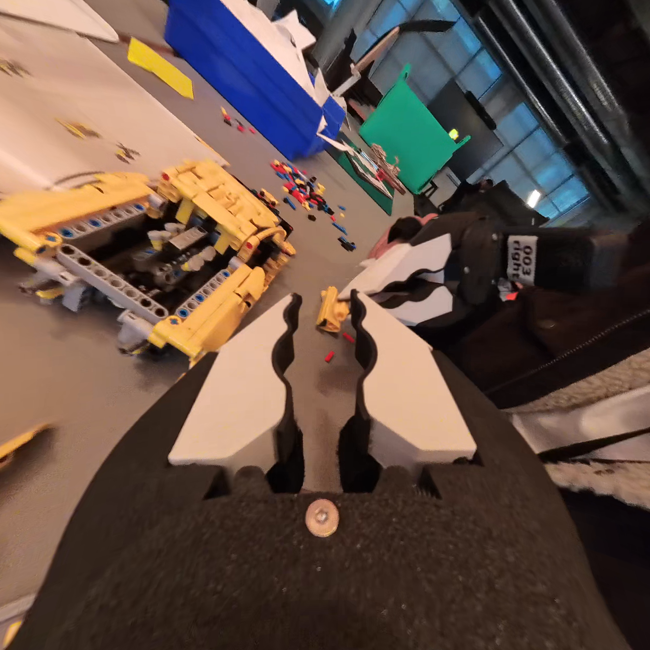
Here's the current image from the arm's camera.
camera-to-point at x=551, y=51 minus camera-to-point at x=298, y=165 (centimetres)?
329
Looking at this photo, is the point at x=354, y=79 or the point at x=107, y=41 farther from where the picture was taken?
point at x=354, y=79
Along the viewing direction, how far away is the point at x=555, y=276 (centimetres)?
20
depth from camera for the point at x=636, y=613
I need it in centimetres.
15
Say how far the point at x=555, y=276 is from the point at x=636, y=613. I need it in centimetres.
20
